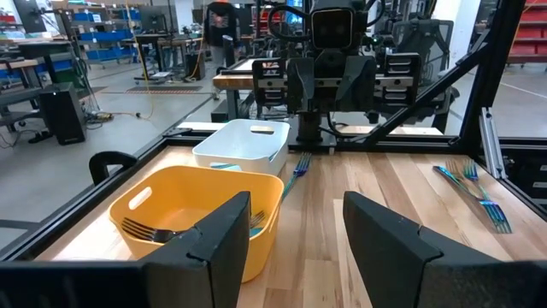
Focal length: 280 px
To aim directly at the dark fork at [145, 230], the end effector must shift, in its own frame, down.
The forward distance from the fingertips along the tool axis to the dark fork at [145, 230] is 0.23 m.
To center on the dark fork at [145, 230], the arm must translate left.
